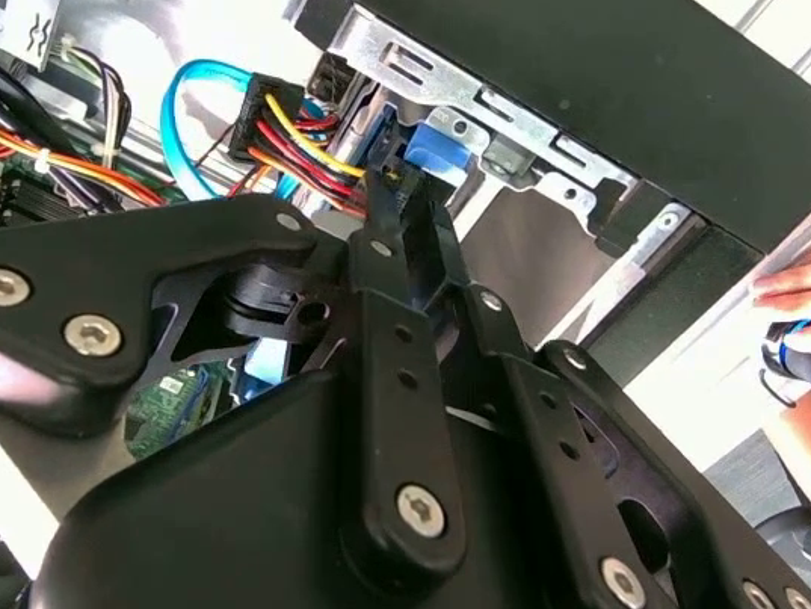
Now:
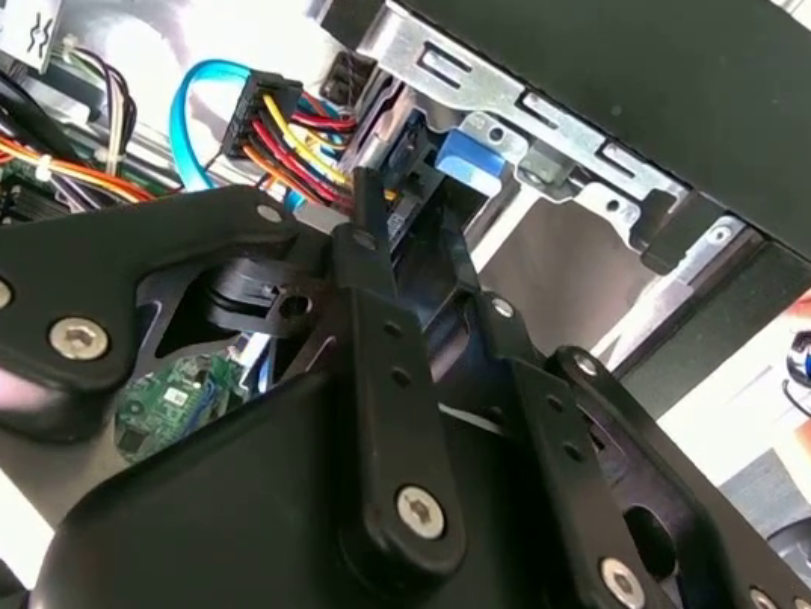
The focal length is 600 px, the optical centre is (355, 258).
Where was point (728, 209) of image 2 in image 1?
[674, 197]
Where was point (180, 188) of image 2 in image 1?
[173, 181]
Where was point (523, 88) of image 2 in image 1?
[480, 84]
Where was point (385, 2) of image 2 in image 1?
[353, 6]
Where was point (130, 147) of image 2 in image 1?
[125, 142]
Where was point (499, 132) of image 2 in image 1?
[462, 125]
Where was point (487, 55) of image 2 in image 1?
[446, 54]
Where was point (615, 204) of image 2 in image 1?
[572, 193]
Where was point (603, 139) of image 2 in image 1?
[556, 132]
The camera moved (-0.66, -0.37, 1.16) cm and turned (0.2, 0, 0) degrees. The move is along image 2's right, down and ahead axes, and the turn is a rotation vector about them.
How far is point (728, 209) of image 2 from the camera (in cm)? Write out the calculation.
Same point in image 1: (674, 197)
Lens distortion: small
Corrected for the turn = (674, 197) rotated by (-0.2, 0, 0) degrees = (674, 199)
Disparity in x = 674 − 728 = -54 px
Pixels from centre = 674 − 355 = 319 px
Depth = (focal length × move right − pixels from centre × move ahead) ÷ disparity = (600 × (-0.66) − 319 × 1.16) ÷ (-54) = (-396 − 370.04) ÷ (-54) = -766.04 ÷ (-54) = 14.2 cm
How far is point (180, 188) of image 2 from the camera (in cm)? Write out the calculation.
Same point in image 1: (173, 181)
Lens distortion: small
Corrected for the turn = (173, 181) rotated by (-0.2, 0, 0) degrees = (173, 183)
Disparity in x = 173 − 180 = -7 px, too small to triangulate
Estimated depth ≈ 32.0 cm
